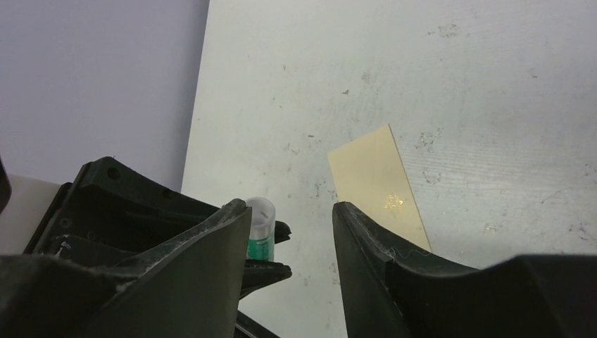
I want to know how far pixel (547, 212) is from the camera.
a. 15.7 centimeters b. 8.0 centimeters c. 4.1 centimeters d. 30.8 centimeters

d

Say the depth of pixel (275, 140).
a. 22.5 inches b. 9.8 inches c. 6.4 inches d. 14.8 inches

a

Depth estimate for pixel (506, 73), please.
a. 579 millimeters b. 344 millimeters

b

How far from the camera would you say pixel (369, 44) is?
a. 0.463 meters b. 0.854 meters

a

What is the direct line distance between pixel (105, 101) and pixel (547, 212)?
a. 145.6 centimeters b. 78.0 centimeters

b

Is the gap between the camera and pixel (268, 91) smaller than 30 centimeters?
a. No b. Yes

a

